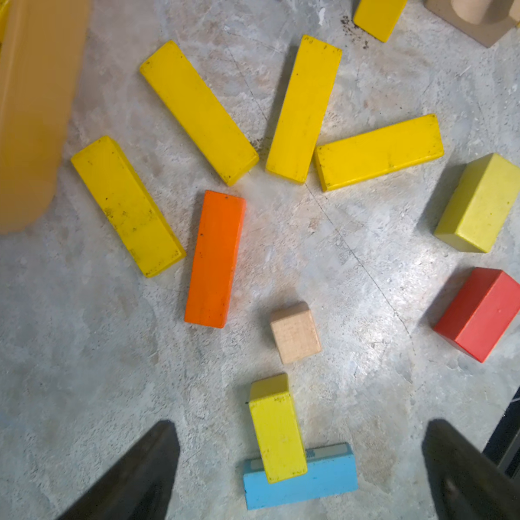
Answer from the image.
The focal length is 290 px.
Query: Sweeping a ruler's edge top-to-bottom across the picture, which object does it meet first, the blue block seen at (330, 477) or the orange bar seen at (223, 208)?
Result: the orange bar
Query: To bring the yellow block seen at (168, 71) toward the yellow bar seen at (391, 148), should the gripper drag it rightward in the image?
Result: yes
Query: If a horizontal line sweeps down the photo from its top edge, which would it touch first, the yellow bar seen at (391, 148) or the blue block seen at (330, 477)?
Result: the yellow bar
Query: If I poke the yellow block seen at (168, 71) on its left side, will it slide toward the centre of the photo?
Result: yes
